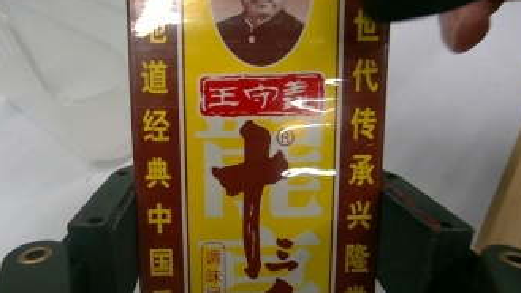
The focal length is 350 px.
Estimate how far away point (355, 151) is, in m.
0.082
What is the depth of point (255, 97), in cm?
8.0
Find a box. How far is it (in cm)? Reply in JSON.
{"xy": [258, 79], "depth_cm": 7.9}
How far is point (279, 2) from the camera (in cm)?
7.6
